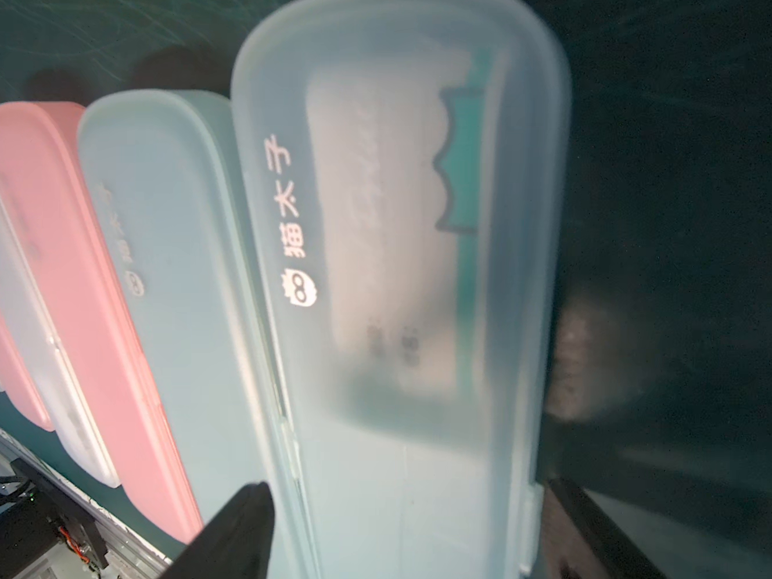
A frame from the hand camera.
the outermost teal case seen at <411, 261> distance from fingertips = 58mm
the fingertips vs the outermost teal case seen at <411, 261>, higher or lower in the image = lower
